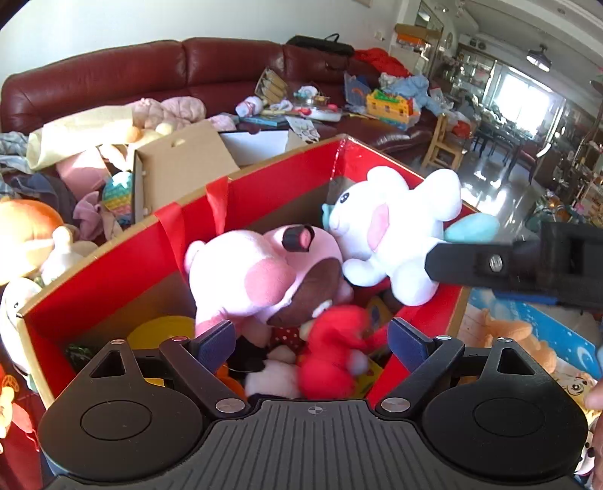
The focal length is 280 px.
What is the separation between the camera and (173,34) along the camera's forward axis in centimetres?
101.0

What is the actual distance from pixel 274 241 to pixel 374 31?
123.36 inches

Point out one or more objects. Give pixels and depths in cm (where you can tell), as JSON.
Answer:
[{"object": "red plush bear", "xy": [335, 354], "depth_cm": 27.0}, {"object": "brown carton", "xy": [181, 166], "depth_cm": 59.3}, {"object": "pink plush", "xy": [256, 279], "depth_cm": 22.0}, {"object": "white plush", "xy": [396, 225], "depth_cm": 29.6}, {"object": "orange plush", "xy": [516, 339]}, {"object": "red cardboard box", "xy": [124, 259], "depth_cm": 21.8}]

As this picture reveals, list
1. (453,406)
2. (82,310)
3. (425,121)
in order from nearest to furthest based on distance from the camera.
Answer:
(453,406) < (82,310) < (425,121)

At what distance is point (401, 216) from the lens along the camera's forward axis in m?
0.293

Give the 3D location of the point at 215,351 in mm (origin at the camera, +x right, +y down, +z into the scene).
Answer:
(-42, 41, 111)

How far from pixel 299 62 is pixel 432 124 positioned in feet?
4.953

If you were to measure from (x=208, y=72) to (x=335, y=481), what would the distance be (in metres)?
1.590

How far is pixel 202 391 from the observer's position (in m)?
0.064

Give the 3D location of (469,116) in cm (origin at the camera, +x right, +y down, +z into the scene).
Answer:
(192.4, -172.4, 278.1)

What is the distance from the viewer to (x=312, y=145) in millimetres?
394

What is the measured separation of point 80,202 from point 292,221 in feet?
1.758

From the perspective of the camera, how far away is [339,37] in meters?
1.945

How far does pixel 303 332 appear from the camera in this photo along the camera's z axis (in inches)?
13.01

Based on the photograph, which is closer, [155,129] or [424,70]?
[155,129]

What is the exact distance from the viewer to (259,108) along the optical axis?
4.275ft

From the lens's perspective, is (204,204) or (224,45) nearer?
(204,204)

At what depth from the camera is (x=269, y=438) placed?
4.8 centimetres
